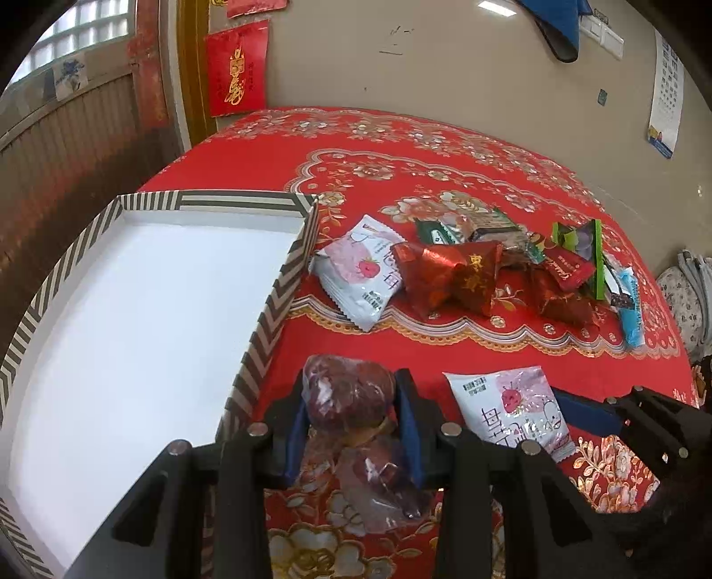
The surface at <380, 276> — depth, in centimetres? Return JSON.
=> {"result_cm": 16.4}
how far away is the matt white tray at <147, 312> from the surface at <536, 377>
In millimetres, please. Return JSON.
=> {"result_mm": 248}
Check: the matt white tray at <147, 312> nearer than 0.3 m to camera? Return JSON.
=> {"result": true}
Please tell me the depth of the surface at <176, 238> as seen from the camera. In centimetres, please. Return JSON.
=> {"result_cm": 19.5}
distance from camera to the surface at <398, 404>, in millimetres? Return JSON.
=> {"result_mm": 100}
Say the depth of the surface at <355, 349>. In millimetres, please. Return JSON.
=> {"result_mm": 152}
